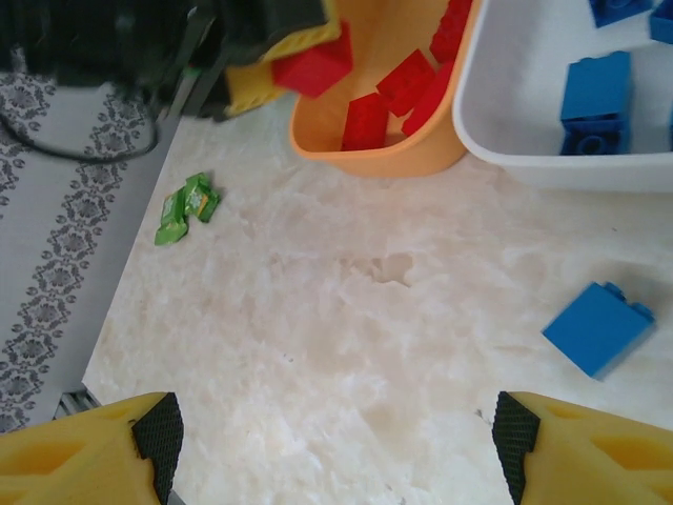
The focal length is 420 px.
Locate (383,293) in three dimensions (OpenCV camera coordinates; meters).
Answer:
(0.038, 0.029, 0.335)

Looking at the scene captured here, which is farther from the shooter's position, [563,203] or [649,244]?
[563,203]

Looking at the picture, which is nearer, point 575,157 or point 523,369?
point 575,157

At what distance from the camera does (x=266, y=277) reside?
0.435m

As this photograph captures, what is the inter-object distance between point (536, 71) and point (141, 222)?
26.37 inches

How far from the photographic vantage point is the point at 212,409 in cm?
42.8

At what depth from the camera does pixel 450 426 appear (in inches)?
10.61

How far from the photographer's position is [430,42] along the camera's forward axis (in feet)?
1.233

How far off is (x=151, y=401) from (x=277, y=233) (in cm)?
36.7

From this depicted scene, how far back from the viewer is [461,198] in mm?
314

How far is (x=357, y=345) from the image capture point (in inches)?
13.25

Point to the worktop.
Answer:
[348, 317]

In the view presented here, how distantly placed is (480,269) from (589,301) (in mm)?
83

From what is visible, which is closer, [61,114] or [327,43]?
[327,43]

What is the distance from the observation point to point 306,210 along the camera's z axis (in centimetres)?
42.5

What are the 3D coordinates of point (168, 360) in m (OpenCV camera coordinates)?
(-0.207, 0.128, 0.509)

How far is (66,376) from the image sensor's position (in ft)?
2.260

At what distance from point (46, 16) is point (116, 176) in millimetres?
612

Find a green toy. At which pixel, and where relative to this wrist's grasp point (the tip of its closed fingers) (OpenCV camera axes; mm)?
(186, 207), offset (-206, -103, 471)
